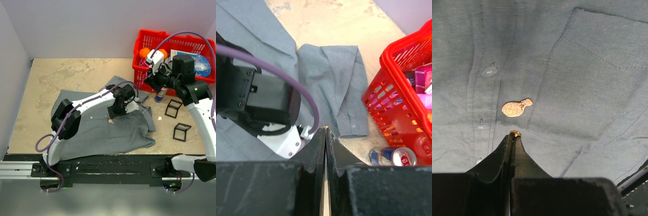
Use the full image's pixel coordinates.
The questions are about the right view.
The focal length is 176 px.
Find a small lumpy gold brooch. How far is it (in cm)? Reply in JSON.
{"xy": [516, 108], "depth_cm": 18.3}
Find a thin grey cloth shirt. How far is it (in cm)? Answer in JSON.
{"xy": [592, 89], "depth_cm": 16.1}
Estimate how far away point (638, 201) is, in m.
0.311
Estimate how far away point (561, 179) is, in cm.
3.3
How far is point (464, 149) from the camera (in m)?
0.238
